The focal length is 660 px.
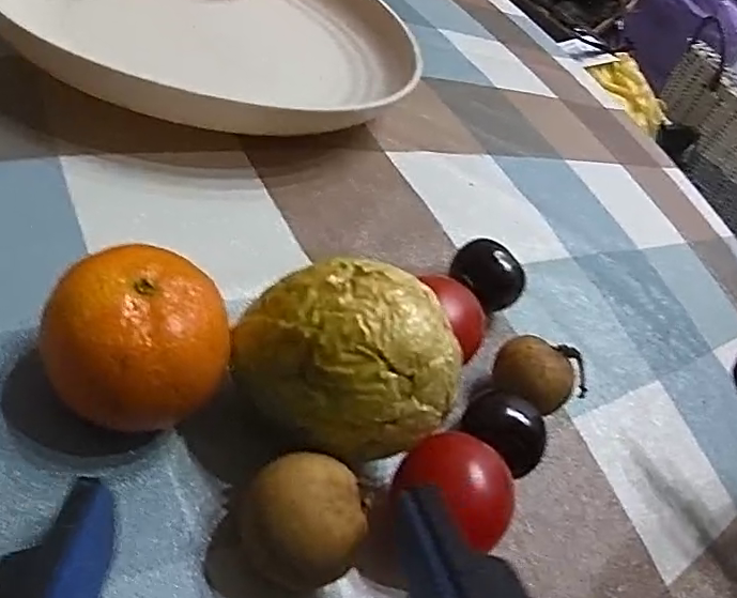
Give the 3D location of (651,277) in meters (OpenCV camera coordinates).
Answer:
(0.143, -0.012, 0.309)

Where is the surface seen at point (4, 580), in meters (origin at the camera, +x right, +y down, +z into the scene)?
(-0.050, 0.040, 0.076)

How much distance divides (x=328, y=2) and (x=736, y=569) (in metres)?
0.32

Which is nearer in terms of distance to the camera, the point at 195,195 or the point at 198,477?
the point at 198,477

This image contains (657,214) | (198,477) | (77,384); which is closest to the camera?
(77,384)

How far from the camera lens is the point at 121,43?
9.30 inches

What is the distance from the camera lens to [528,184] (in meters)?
0.31

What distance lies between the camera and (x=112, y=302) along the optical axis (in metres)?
0.12

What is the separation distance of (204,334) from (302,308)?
2.0 cm

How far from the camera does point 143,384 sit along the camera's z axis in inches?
4.74

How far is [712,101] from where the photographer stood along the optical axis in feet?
3.31

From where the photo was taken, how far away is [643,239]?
13.09 inches

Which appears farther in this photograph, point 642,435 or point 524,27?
point 524,27

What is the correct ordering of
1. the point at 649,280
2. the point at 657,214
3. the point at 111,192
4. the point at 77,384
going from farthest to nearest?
the point at 657,214 > the point at 649,280 > the point at 111,192 > the point at 77,384

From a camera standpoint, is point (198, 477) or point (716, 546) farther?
point (716, 546)

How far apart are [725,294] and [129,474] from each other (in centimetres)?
34.0

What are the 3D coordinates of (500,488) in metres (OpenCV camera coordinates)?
(0.031, 0.042, 0.143)

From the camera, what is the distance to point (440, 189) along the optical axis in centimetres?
26.5

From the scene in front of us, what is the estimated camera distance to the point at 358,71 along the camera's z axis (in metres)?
0.29

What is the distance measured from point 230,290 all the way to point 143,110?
0.224 feet

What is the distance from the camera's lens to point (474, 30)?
1.449ft

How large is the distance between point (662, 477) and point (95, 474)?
188 mm

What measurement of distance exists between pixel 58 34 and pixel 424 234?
0.532 feet
